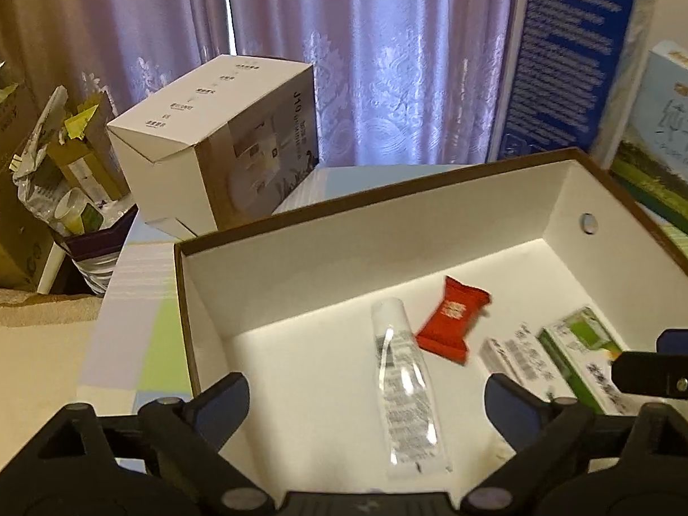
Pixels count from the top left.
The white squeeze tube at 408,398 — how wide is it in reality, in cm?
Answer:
around 3.9cm
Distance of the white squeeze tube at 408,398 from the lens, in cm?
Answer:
around 29.9cm
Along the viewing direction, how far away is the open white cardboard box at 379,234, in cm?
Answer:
around 31.7cm
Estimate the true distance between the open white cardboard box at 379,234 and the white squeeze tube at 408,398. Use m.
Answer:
around 0.124m
